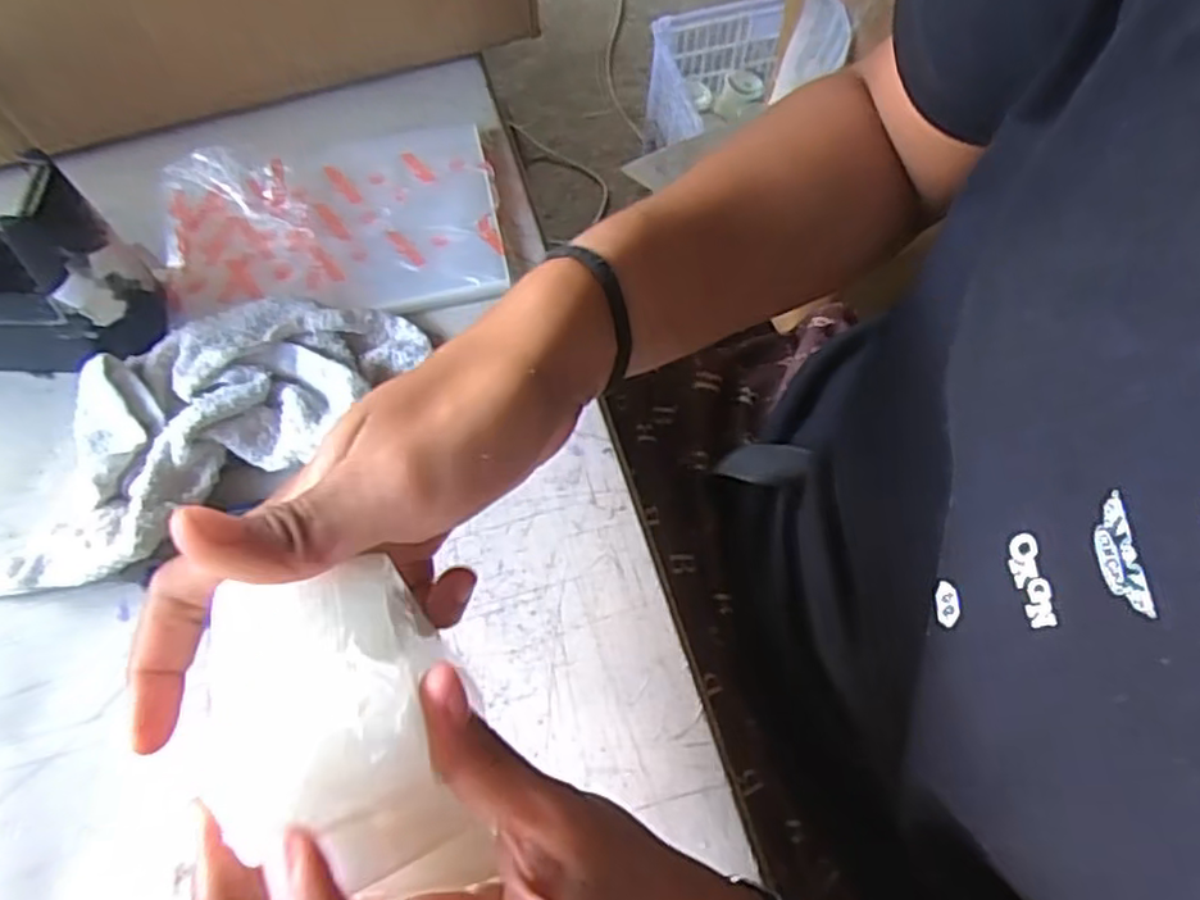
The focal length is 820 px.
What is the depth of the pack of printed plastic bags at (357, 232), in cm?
44.3
